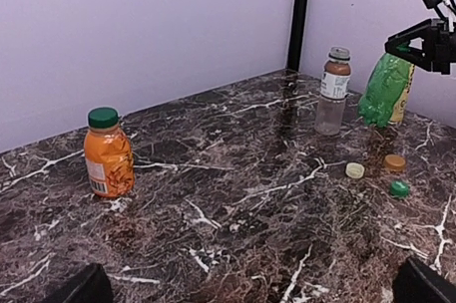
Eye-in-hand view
- How far must I translate sideways so my jaws align with the orange bottle?
- 179 millimetres to the left.
- Determine if the cap @ (105, 117) is positioned left of the end effector. Reply YES or NO.
- YES.
- Depth to the cap @ (105, 117), please.
- Approx. 406 millimetres.
- How far past the fingertips, in the pointing direction, is the orange bottle?
- Approx. 287 millimetres.
